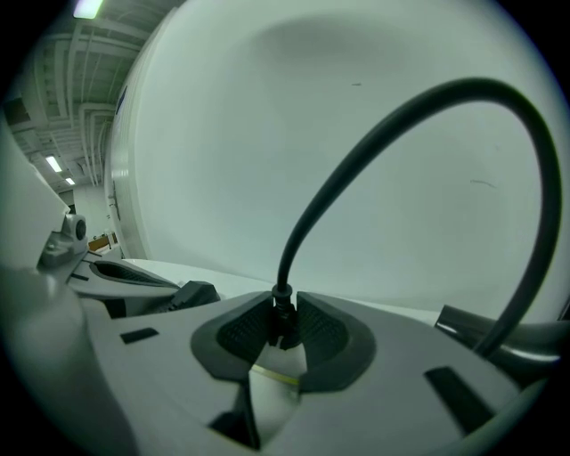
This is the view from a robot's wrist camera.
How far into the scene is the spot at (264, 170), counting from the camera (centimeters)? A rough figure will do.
Approximately 14 cm.

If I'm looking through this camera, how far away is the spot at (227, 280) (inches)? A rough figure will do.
Approximately 8 in.

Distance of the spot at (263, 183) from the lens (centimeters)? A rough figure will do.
Approximately 14 cm.

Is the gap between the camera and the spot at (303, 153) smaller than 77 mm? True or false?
False.

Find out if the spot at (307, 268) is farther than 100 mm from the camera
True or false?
True.

